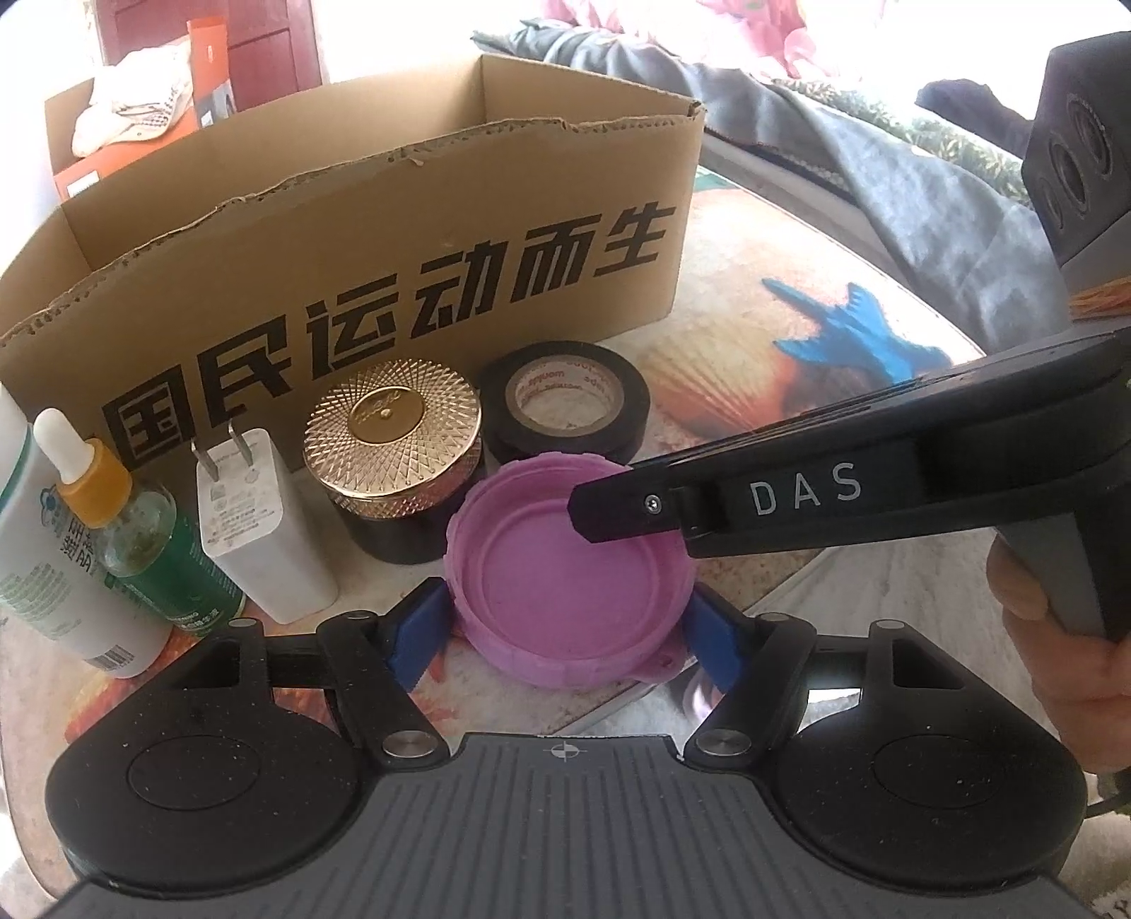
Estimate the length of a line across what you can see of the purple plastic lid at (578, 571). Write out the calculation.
Real span: about 6.4 cm
Endpoints: (445, 566), (695, 577)
Span in pixels = sqrt((695 - 445)^2 + (577 - 566)^2) = 250 px
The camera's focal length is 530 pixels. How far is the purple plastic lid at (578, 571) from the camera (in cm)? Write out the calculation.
Distance = focal length * real span / span in pixels = 530 * 6.4 / 250 = 13.6 cm
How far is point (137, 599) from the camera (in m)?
0.128
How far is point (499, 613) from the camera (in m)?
0.135
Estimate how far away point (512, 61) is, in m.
0.256
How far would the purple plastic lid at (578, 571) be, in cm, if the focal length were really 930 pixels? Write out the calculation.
Distance = focal length * real span / span in pixels = 930 * 6.4 / 250 = 23.8 cm
